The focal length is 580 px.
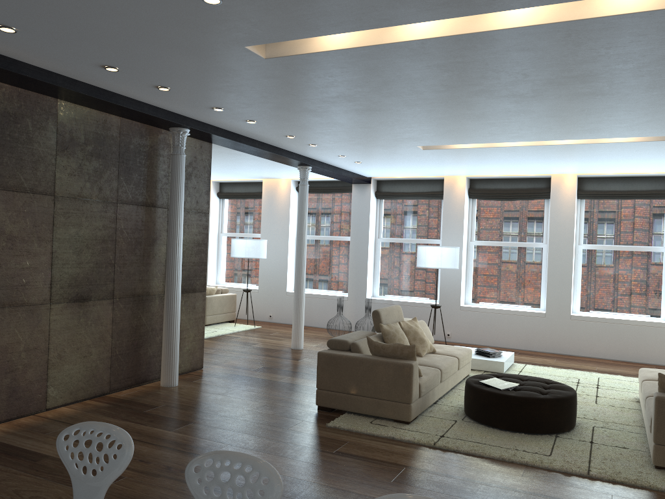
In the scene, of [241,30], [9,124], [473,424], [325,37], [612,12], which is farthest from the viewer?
[473,424]

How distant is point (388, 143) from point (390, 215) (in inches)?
158

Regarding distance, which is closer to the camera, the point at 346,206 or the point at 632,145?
the point at 632,145

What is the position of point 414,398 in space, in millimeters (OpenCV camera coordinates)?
(770, 1397, 5398)

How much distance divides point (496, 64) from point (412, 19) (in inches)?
40.5

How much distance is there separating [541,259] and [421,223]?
2.28 m

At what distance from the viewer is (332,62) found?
4.24 m

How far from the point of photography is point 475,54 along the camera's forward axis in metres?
3.96

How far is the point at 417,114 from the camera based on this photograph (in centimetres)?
577

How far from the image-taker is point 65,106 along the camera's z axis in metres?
5.42

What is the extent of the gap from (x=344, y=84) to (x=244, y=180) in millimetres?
7975

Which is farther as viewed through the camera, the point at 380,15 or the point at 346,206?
the point at 346,206

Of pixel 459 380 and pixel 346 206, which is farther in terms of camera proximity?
pixel 346 206

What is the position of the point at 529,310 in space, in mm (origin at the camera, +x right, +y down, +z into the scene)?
(3408, 1061, 9958)

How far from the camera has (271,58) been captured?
4209mm

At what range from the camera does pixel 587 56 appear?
3.91 meters

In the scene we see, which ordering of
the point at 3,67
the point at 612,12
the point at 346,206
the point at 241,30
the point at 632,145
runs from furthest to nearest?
the point at 346,206
the point at 632,145
the point at 3,67
the point at 241,30
the point at 612,12

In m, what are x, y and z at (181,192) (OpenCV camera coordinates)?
(-1.70, -0.64, 6.47)

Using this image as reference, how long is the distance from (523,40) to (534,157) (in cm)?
464

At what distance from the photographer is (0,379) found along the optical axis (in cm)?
494

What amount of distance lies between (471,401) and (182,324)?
139 inches

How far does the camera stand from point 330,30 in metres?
3.62

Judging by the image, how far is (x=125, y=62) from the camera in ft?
14.6
